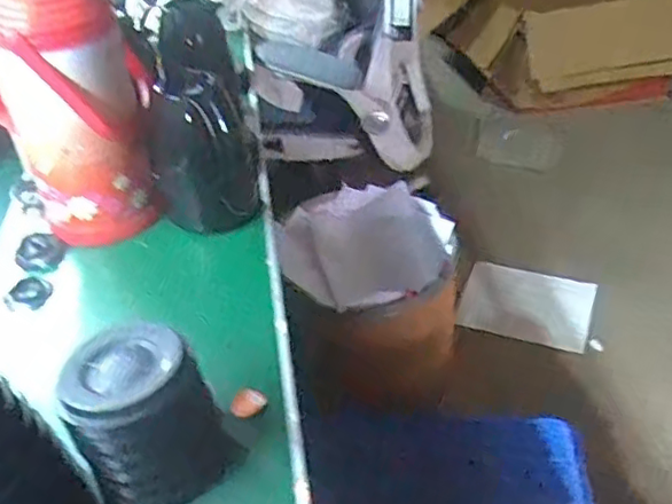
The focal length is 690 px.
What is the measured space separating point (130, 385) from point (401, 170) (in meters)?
1.15

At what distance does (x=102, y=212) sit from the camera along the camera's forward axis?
934mm

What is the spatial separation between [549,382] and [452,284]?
0.35 metres

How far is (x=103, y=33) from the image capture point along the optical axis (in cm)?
83.6

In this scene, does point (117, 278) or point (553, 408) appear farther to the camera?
point (553, 408)

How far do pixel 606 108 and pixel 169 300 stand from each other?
221.1 centimetres

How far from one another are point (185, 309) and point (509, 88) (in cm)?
171.8

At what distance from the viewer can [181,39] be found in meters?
1.14

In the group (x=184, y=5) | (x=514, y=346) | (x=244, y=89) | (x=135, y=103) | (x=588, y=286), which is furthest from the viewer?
(x=588, y=286)

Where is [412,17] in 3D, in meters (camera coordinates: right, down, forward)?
(0.148, -0.455, 1.348)

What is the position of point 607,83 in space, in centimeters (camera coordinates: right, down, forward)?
(96.8, -60.4, 247.8)

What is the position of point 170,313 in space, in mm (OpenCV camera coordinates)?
(-217, 80, 910)

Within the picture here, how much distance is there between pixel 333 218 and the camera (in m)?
1.59

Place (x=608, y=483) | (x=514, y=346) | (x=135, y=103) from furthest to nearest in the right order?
1. (x=514, y=346)
2. (x=608, y=483)
3. (x=135, y=103)

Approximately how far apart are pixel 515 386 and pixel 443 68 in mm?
1400

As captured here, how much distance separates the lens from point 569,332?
6.378ft

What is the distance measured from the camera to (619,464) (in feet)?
4.71

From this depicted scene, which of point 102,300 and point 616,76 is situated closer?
point 102,300

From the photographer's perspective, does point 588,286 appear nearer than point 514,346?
No

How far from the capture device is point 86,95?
2.666ft

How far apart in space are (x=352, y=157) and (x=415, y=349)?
0.50 meters

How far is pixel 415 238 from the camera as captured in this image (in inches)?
60.44

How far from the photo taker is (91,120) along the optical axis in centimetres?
82.2
